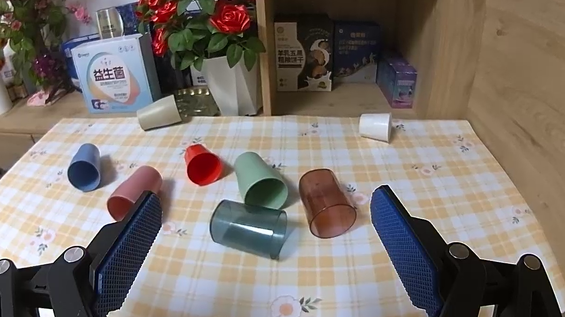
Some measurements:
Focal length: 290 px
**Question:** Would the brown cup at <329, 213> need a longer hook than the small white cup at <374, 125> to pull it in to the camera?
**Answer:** no

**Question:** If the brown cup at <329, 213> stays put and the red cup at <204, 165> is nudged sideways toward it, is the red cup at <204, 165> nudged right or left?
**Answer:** right

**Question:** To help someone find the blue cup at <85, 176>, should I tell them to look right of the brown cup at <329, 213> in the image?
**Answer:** no

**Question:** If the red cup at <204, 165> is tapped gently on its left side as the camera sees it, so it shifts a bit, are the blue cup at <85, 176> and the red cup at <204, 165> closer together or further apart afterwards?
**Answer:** further apart

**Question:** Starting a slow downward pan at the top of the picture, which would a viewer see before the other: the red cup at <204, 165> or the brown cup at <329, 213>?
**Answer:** the red cup

